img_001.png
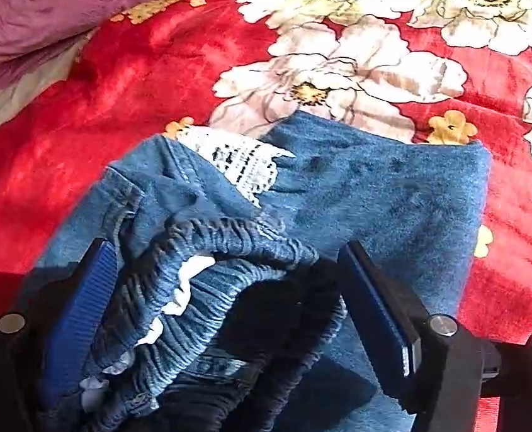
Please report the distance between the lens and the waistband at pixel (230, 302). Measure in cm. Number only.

12.1

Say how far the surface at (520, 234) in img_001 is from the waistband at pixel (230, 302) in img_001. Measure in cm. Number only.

13.7

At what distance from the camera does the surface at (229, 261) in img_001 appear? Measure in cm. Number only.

12.3

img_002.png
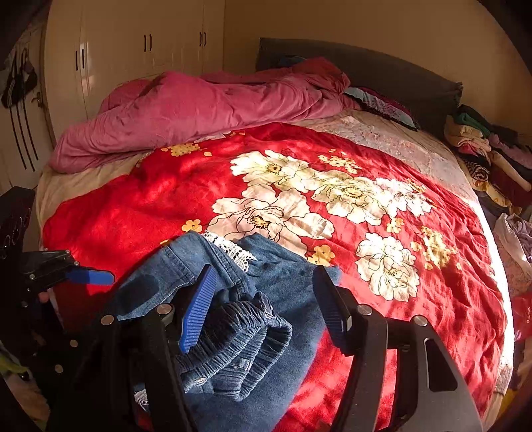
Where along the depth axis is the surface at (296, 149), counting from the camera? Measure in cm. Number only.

47.3

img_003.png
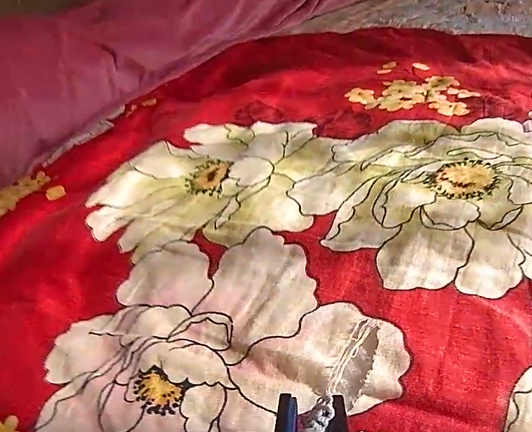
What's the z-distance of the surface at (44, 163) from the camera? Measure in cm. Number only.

44.5

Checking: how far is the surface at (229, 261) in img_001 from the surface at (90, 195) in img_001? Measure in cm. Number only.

10.3

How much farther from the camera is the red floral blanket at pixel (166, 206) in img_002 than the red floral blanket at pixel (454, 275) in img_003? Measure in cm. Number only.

13.4

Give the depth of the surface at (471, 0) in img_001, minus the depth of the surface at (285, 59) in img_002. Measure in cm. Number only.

-132.8

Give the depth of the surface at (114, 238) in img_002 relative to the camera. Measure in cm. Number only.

24.4

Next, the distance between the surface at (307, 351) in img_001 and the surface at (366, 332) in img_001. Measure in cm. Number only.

3.8

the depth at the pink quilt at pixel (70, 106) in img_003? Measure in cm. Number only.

45.5

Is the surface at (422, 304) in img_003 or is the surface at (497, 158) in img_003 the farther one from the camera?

surface at (497, 158) in img_003

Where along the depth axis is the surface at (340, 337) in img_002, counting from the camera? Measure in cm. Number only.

7.0

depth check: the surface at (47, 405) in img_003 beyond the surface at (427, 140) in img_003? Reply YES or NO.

NO.

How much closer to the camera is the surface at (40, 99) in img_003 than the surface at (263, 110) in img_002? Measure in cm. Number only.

20.6

